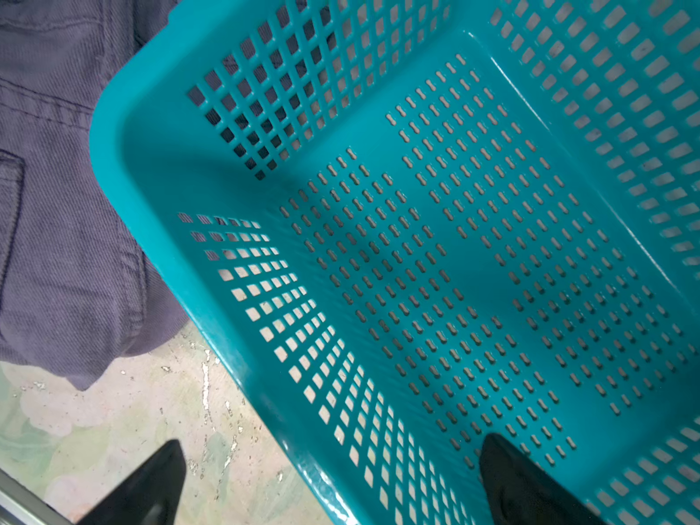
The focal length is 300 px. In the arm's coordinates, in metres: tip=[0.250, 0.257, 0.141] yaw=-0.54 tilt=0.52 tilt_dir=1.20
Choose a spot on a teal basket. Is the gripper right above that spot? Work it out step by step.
Teal basket: pixel (430, 197)
Going straight down, the gripper lands at: (328, 423)
Offset right in the picture ≈ 0.065 m
Offset up in the picture ≈ 0.109 m
Picture right, in the arm's axes = (cos(yaw), sin(yaw)) = (cos(-0.54), sin(-0.54)) = (0.858, -0.514)
Picture up, in the arm's axes = (-sin(yaw), cos(yaw)) = (0.514, 0.858)
Move = offset right · picture right + offset up · picture up = 0.065 · (0.858, -0.514) + 0.109 · (0.514, 0.858) = (0.112, 0.060) m
Target = tip + move = (0.250, 0.257) + (0.112, 0.060) = (0.362, 0.317) m
Length of the move = √(0.112² + 0.060²) = 0.127 m
Lined up (within 0.02 m)? 0.127 ≥ 0.02, so no
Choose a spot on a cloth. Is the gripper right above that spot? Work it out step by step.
Cloth: pixel (25, 276)
Going straight down, the gripper lands at: (328, 423)
Offset right in the picture ≈ -0.154 m
Offset up in the picture ≈ 0.053 m
Picture right, in the arm's axes = (cos(yaw), sin(yaw)) = (cos(-0.54), sin(-0.54)) = (0.858, -0.514)
Picture up, in the arm's axes = (-sin(yaw), cos(yaw)) = (0.514, 0.858)
Move = offset right · picture right + offset up · picture up = -0.154 · (0.858, -0.514) + 0.053 · (0.514, 0.858) = (-0.105, 0.125) m
Target = tip + move = (0.250, 0.257) + (-0.105, 0.125) = (0.145, 0.382) m
Length of the move = √((-0.105)² + 0.125²) = 0.163 m
Lined up (within 0.02 m)? 0.163 ≥ 0.02, so no
